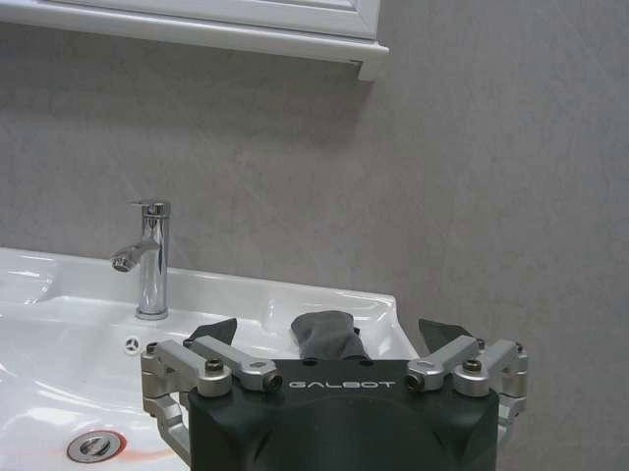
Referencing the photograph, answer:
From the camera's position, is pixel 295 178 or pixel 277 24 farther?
pixel 295 178

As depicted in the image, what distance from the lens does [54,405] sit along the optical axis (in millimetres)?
523

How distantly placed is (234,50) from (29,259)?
497 mm

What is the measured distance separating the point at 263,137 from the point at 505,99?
410 millimetres

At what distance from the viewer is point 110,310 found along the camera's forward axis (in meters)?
0.614

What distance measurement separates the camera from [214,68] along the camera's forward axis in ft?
2.071

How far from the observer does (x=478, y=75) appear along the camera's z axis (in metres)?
0.627

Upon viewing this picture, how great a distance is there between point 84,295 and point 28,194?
0.674 feet

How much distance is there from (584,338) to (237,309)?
0.616 m

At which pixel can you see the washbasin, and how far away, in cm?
(59,325), 56.1 cm

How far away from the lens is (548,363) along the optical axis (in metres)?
0.681

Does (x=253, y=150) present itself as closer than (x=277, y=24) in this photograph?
No

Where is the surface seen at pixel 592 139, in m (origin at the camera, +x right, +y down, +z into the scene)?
(0.479, -0.167, 0.635)

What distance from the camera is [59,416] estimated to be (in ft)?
1.683

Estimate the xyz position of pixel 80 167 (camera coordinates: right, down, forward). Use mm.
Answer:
(-393, -124, 654)

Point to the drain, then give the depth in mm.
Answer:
(94, 446), 482 mm

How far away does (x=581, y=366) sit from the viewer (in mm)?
677

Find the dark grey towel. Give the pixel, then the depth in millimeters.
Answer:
(326, 337), 507 millimeters

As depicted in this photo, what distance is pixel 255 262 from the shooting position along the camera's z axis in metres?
0.668

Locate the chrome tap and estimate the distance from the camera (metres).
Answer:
[150,257], 0.583 metres
